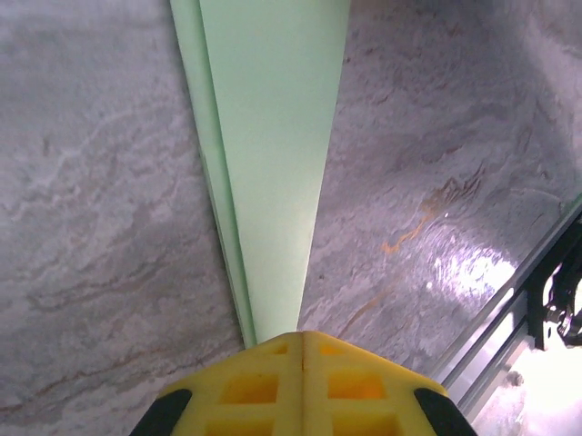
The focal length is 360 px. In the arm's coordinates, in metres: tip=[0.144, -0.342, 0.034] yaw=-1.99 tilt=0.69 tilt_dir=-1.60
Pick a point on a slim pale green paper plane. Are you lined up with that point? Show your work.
Slim pale green paper plane: pixel (261, 59)
Spot straight below the gripper: (260, 323)
Offset right in the image ≈ 0.001 m
Offset up in the image ≈ 0.075 m
Image right, in the arm's axes = (cos(yaw), sin(yaw)) = (cos(-1.99), sin(-1.99)) = (-0.407, -0.913)
Image up, in the arm's axes = (-sin(yaw), cos(yaw)) = (0.913, -0.407)
Move = offset right × image right + offset up × image up = 0.001 × (-0.407, -0.913) + 0.075 × (0.913, -0.407) = (0.068, -0.031) m
Target = tip + move = (0.144, -0.342) + (0.068, -0.031) = (0.212, -0.373) m
Length of the move = √(0.068² + (-0.031)²) = 0.075 m
Lined up (within 0.02 m)? 0.075 ≥ 0.02, so no
